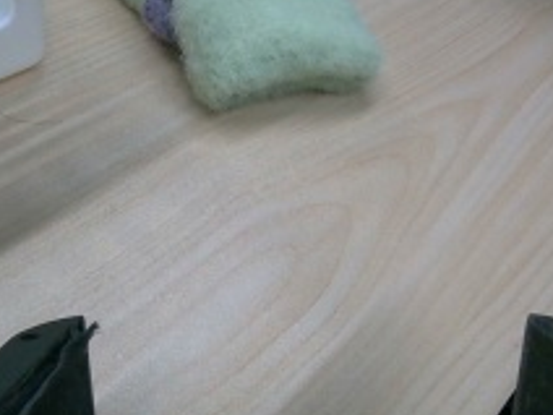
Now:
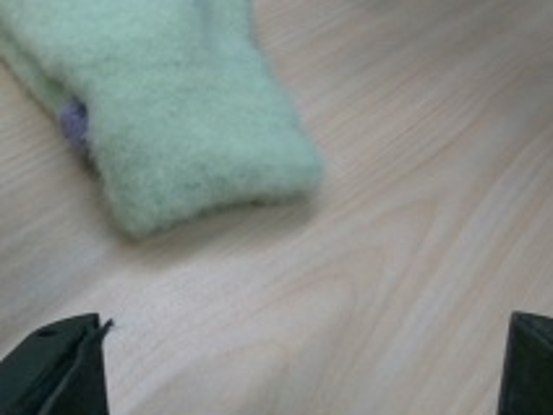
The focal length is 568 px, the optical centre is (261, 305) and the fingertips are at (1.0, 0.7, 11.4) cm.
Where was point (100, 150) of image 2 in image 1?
[184, 25]
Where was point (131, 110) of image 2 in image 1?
out of view
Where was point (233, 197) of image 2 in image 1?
[302, 73]
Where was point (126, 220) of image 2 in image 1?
[208, 88]
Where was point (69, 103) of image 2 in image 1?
out of view
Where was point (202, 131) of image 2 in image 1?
[275, 12]
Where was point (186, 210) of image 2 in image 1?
[261, 80]
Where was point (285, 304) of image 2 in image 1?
[345, 176]
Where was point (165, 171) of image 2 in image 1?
[243, 43]
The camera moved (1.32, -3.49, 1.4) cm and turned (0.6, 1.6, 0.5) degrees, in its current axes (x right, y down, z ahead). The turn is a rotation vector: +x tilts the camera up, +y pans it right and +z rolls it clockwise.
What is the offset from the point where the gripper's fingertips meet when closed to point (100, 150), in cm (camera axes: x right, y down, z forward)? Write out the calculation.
Same point in image 1: (184, 25)
Lens distortion: small
With the camera's turn undone = (184, 25) rotated by (-0.6, -1.6, -0.5) degrees = (166, 32)
Parallax in y = 32 - 150 = -118 px
Pixels from centre = 32 - 305 = -273 px
Depth = (focal length * move down - pixels from centre * move ahead) / parallax = (568 * (-3.49) - (-273) * 1.4) / (-118) = (-1982.32 - (-382.2)) / (-118) = -1600.12 / (-118) = 13.6 cm
Right of the camera = (x - centre x) * depth / focal length = (100 - 261) * 13.6 / 568 = -3.9 cm
Down from the camera = (y - centre y) * depth / focal length = (150 - 305) * 13.6 / 568 = -3.7 cm
Offset = (right, down, depth) - fingertips = (-3.9, -3.7, 13.6) - (1.0, 0.7, 11.4) = (-4.9, -4.4, 2.2) cm
Between the fingers? no
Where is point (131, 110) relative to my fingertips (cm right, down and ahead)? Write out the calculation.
Same point in image 1: out of view, so can't triangulate
Depth ~ 13.4 cm
Right of the camera = (x - centre x) * depth / focal length = (131 - 261) * 13.4 / 568 = -3.1 cm
Down from the camera = (y - centre y) * depth / focal length = (110 - 305) * 13.4 / 568 = -4.6 cm
Offset = (right, down, depth) - fingertips = (-3.1, -4.6, 13.4) - (1.0, 0.7, 11.4) = (-4.1, -5.3, 2.0) cm
Between the fingers? no
